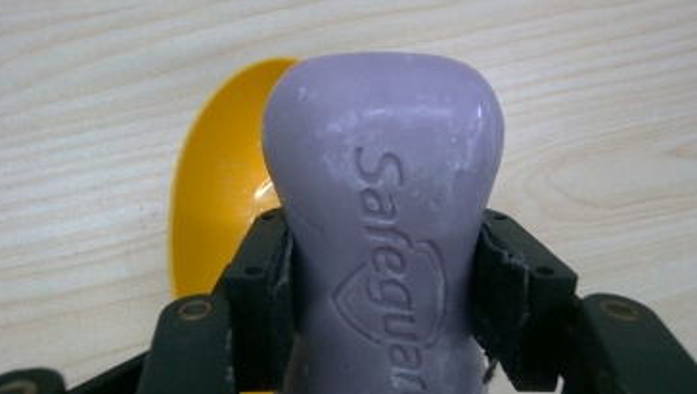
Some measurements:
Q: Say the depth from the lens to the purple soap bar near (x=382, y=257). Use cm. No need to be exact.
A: About 7 centimetres.
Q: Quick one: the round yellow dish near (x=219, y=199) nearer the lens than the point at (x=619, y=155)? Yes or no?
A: Yes.
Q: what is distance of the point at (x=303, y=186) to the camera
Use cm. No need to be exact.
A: About 7 centimetres.
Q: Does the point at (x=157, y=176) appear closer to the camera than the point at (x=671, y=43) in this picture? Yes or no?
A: Yes.
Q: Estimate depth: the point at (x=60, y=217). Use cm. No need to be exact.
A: About 17 centimetres.
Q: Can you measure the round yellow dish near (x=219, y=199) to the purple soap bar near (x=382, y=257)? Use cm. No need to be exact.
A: About 9 centimetres.
